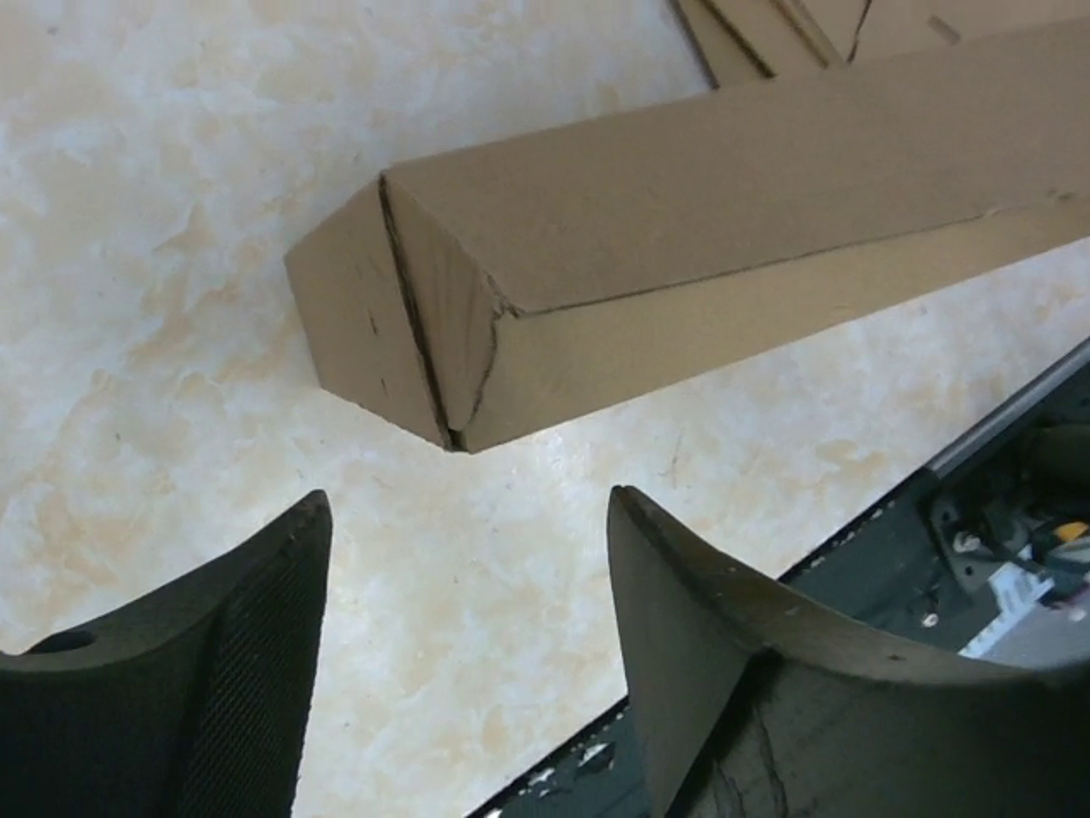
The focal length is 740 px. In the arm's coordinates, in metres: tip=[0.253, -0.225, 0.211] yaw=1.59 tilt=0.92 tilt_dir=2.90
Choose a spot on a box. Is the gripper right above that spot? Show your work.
Box: pixel (574, 263)
Going straight down, the gripper lands at: (335, 454)
Error right in the picture ≈ 0.018 m
Error up in the picture ≈ 0.049 m
Picture right, in the arm's axes = (cos(yaw), sin(yaw)) = (cos(1.59), sin(1.59)) = (-0.019, 1.000)
Picture up, in the arm's axes = (-sin(yaw), cos(yaw)) = (-1.000, -0.019)
Move = error right × picture right + error up × picture up = 0.018 × (-0.019, 1.000) + 0.049 × (-1.000, -0.019) = (-0.049, 0.017) m
Target = tip + move = (0.253, -0.225) + (-0.049, 0.017) = (0.204, -0.208) m
Length of the move = √((-0.049)² + 0.017²) = 0.052 m
Lined up (within 0.02 m)? 0.052 ≥ 0.02, so no
